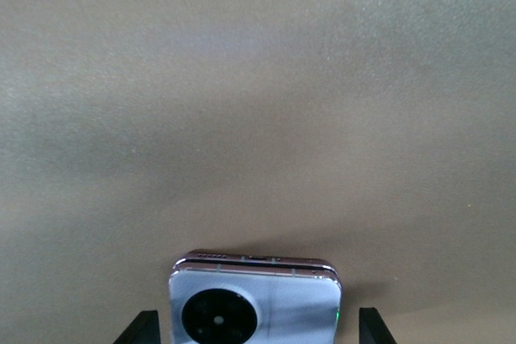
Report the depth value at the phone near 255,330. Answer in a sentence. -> Its depth is about 14.6 cm.
